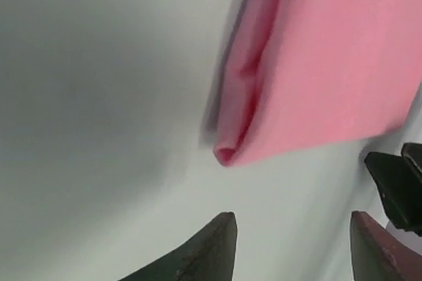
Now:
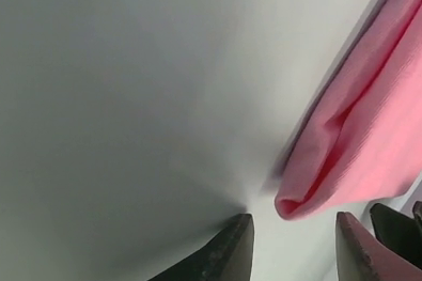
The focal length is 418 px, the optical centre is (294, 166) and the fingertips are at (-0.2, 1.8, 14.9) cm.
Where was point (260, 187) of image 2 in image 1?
[197, 141]
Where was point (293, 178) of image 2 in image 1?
[223, 128]
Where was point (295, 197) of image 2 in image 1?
[228, 145]
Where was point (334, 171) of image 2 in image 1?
[257, 117]
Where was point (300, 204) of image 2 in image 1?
[235, 151]
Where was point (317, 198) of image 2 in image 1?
[247, 143]
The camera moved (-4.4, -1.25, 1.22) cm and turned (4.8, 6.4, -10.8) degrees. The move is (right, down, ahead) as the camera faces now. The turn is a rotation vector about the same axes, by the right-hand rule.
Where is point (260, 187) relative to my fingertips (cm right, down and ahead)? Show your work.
Match in image 1: (197, 141)
Lens distortion: small
With the camera's turn undone = (197, 141) rotated by (-4.8, -6.4, 10.8) degrees = (150, 153)
Parallax in x = 150 − 260 = -110 px
Pixels from centre = 150 − 294 = -144 px
Depth = (focal length × move right − pixels from centre × move ahead) / parallax = (418 × (-4.4) − (-144) × 1.22) / (-110) = (-1839.2 − (-175.68)) / (-110) = -1663.52 / (-110) = 15.1 cm
Right of the camera = (x − centre x) × depth / focal length = (260 − 294) × 15.1 / 418 = -1.2 cm
Down from the camera = (y − centre y) × depth / focal length = (187 − 166) × 15.1 / 418 = 0.8 cm
From the fingertips = (right, down, depth) − fingertips = (-1.2, 0.8, 15.1) − (-0.2, 1.8, 14.9) = (-1.0, -1.0, 0.2) cm
Between the fingers? maybe
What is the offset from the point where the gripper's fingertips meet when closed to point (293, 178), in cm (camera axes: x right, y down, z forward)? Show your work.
Match in image 1: (223, 128)
Lens distortion: small
With the camera's turn undone = (223, 128) rotated by (-4.8, -6.4, 10.8) degrees = (180, 145)
Parallax in x = 180 − 293 = -113 px
Pixels from centre = 180 − 294 = -114 px
Depth = (focal length × move right − pixels from centre × move ahead) / parallax = (418 × (-4.4) − (-114) × 1.22) / (-113) = (-1839.2 − (-139.08)) / (-113) = -1700.12 / (-113) = 15.0 cm
Right of the camera = (x − centre x) × depth / focal length = (293 − 294) × 15.0 / 418 = 0.0 cm
Down from the camera = (y − centre y) × depth / focal length = (178 − 166) × 15.0 / 418 = 0.4 cm
From the fingertips = (right, down, depth) − fingertips = (0.0, 0.4, 15.0) − (-0.2, 1.8, 14.9) = (0.2, -1.4, 0.1) cm
Between the fingers? maybe
